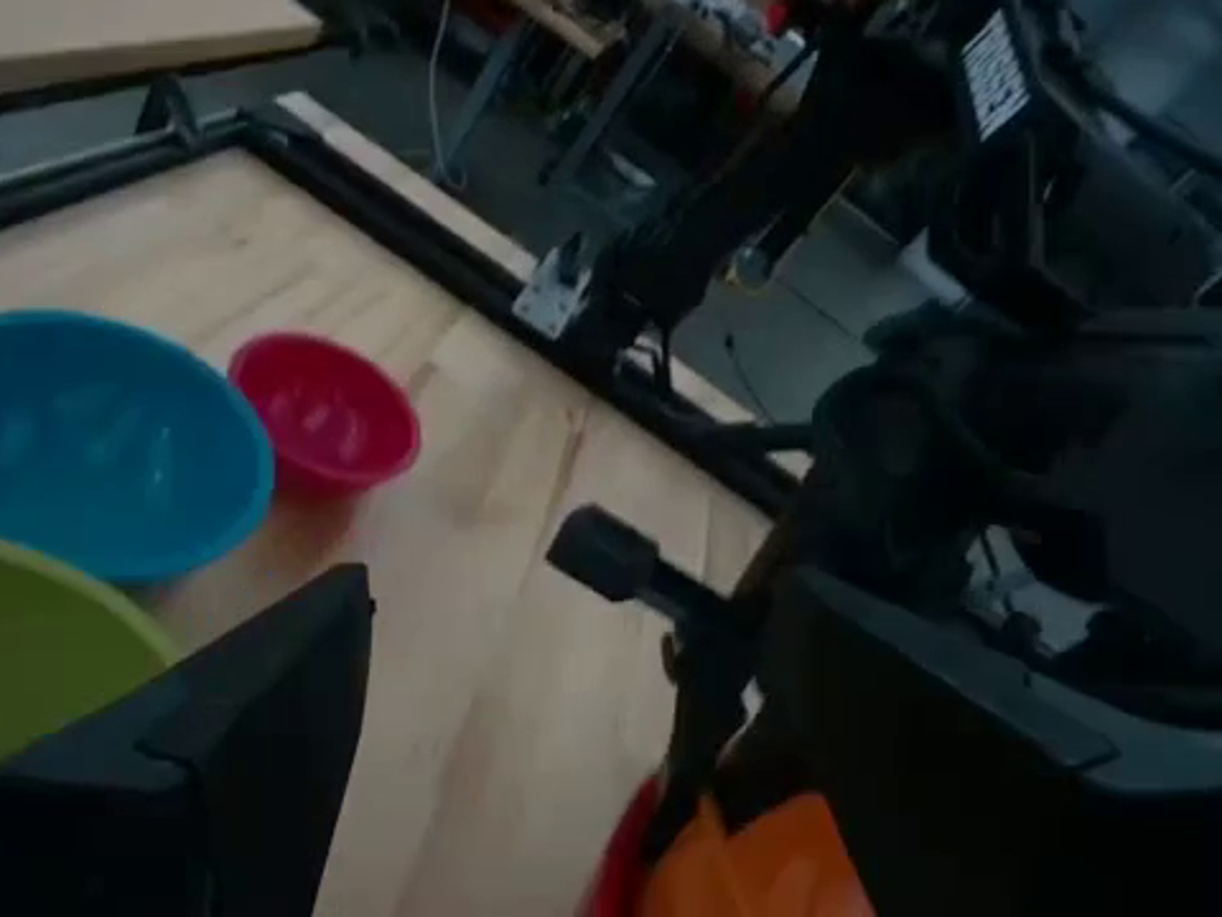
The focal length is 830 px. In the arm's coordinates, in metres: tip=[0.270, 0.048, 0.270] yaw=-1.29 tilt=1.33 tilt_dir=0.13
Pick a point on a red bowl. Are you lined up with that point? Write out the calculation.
Red bowl: pixel (334, 408)
Going straight down, the gripper lands: below the picture
Gap right in the picture: about -0.009 m
Gap up in the picture: about 0.365 m
Picture right, in the arm's axes = (cos(yaw), sin(yaw)) = (cos(-1.29), sin(-1.29)) = (0.277, -0.961)
Picture up, in the arm's axes = (-sin(yaw), cos(yaw)) = (0.961, 0.277)
Move = gap right * picture right + gap up * picture up = -0.009 * (0.277, -0.961) + 0.365 * (0.961, 0.277) = (0.348, 0.110) m
Goal = tip + move = (0.270, 0.048) + (0.348, 0.110) = (0.618, 0.158) m
Length of the move = sqrt(0.348^2 + 0.110^2) = 0.365 m
Lined up (within 0.02 m)? 0.365 >= 0.02, so no
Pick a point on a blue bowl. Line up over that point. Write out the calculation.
Blue bowl: pixel (72, 441)
Going straight down, the gripper lands: below the picture
Gap right in the picture: about -0.122 m
Gap up in the picture: about 0.249 m
Picture right, in the arm's axes = (cos(yaw), sin(yaw)) = (cos(-1.29), sin(-1.29)) = (0.277, -0.961)
Picture up, in the arm's axes = (-sin(yaw), cos(yaw)) = (0.961, 0.277)
Move = gap right * picture right + gap up * picture up = -0.122 * (0.277, -0.961) + 0.249 * (0.961, 0.277) = (0.205, 0.186) m
Goal = tip + move = (0.270, 0.048) + (0.205, 0.186) = (0.475, 0.234) m
Length of the move = sqrt(0.205^2 + 0.186^2) = 0.277 m
Lined up before the move (within 0.02 m)? 0.277 >= 0.02, so no
